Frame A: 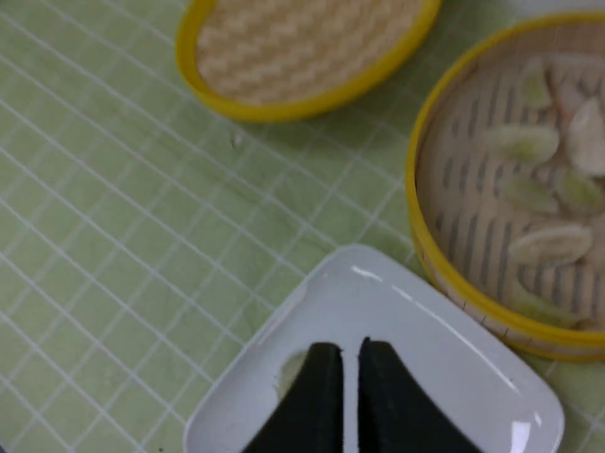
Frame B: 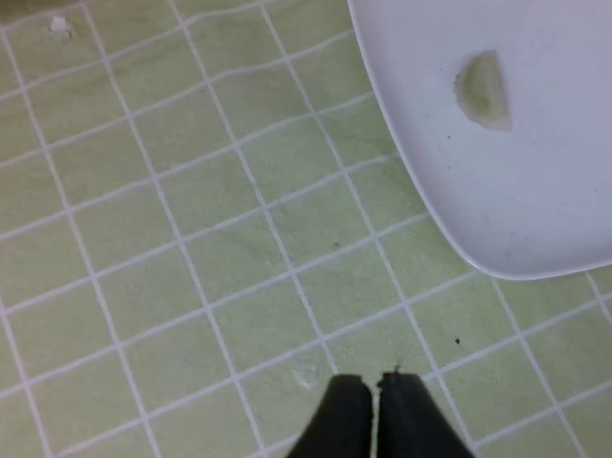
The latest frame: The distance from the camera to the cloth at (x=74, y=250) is 40.8 centimetres.
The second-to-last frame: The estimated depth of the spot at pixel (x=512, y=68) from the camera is 48.7 centimetres.
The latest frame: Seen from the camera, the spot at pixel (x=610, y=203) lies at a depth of 39.8 centimetres.
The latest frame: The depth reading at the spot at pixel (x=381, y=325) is 38.8 centimetres.
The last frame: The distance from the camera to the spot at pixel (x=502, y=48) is 42.7 centimetres.
